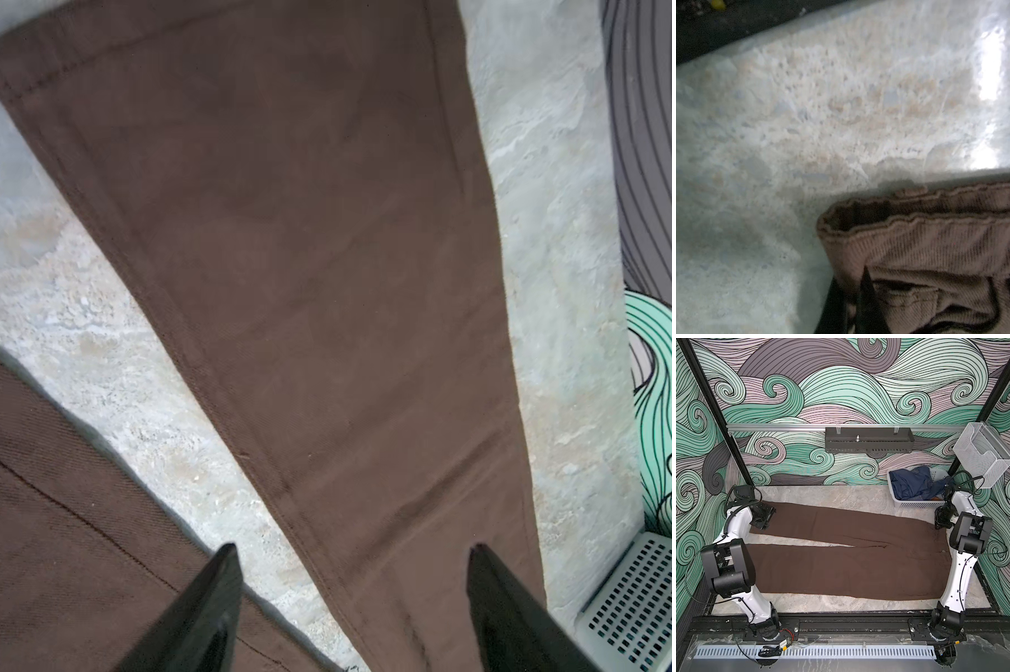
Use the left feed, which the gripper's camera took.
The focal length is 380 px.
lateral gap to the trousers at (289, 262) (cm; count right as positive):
-3.2
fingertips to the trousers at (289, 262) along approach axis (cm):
13.7
